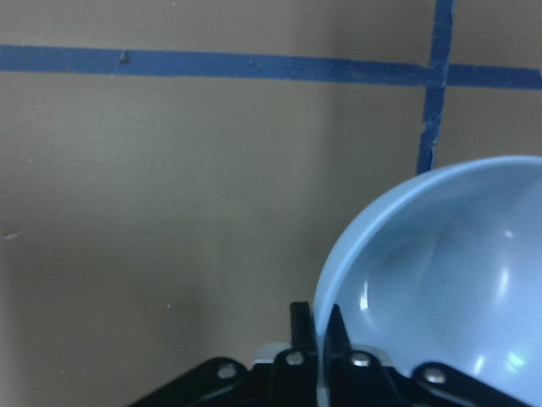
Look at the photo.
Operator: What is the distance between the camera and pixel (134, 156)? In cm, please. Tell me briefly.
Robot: I'd say 24.2 cm.
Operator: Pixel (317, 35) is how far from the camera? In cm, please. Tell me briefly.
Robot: About 24.4 cm from the camera.
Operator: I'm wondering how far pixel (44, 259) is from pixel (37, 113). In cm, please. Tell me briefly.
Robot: About 8.9 cm apart.
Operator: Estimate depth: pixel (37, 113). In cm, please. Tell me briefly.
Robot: Around 23.0 cm.
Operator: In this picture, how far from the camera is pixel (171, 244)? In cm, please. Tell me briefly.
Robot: Approximately 25.4 cm.
